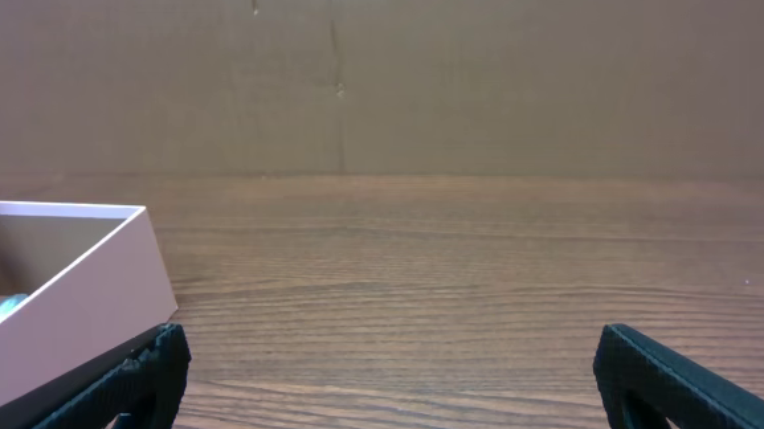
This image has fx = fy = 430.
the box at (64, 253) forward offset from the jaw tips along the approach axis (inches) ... 9.6
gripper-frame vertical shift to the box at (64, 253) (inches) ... 5.2 down
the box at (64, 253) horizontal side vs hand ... left
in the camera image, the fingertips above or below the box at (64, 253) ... below
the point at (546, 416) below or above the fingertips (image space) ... below
